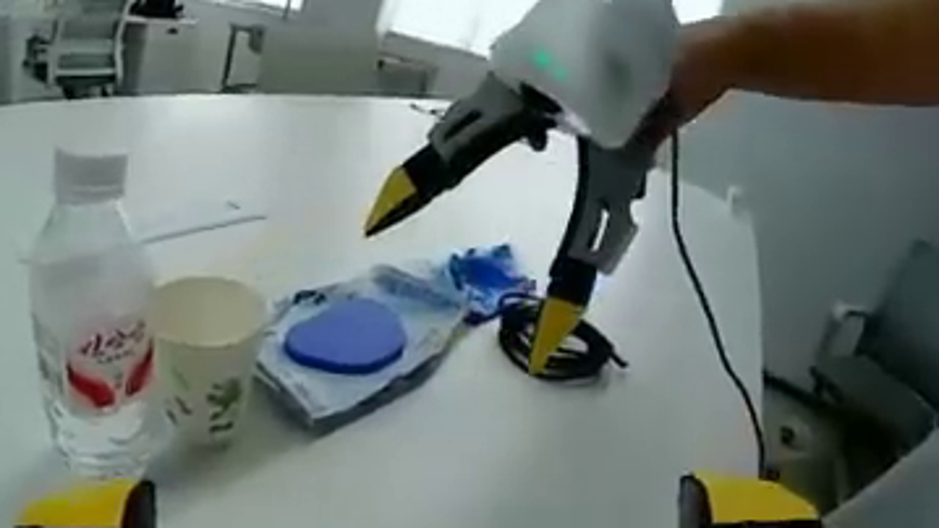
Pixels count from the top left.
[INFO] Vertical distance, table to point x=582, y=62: 24.6 centimeters
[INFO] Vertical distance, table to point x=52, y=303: 11.2 centimeters
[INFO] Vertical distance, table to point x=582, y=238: 16.3 centimeters
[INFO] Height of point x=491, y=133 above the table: 19.5 centimeters
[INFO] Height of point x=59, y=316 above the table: 10.7 centimeters
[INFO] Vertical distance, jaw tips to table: 14.9 centimeters
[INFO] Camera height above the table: 24.1 centimeters
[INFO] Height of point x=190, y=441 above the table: 0.0 centimeters
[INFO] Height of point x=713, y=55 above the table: 27.7 centimeters
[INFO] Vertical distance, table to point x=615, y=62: 25.0 centimeters
